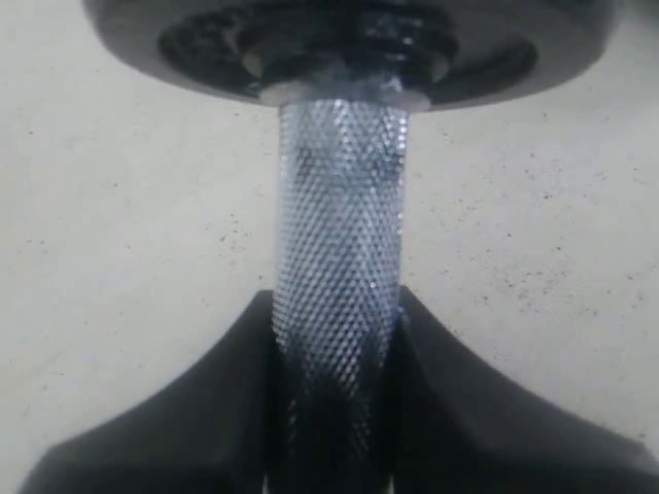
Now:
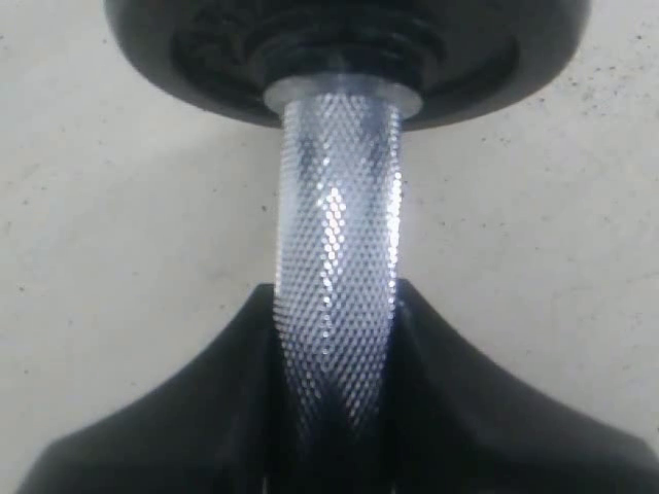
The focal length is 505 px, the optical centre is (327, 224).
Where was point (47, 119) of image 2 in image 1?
[70, 311]
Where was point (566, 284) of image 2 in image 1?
hidden
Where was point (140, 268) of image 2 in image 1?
hidden
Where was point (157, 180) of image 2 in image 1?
[160, 366]
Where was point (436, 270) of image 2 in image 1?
hidden
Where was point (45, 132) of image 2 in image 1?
[67, 322]
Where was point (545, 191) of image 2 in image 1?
hidden
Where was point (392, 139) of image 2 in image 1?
moved
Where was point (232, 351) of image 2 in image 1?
on the gripper
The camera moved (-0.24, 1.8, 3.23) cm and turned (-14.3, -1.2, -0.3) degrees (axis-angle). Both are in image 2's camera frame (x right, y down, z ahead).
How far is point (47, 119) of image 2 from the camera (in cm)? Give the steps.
Match in image 1: (70, 311)
Lens distortion: small
Corrected for the turn = (70, 311) rotated by (14.3, 1.2, 0.3) degrees = (86, 183)
Disparity in y = 183 - 119 = 64 px
Pixels from centre = 183 - 224 = -41 px
Depth = (focal length × move down - pixels from centre × move ahead) / disparity = (505 × 1.8 - (-41) × 3.23) / 64 = (909 - (-132.43)) / 64 = 1041.43 / 64 = 16.3 cm
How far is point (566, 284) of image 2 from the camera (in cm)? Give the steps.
Match in image 1: hidden, so can't triangulate
Estimated depth ≈ 14.7 cm
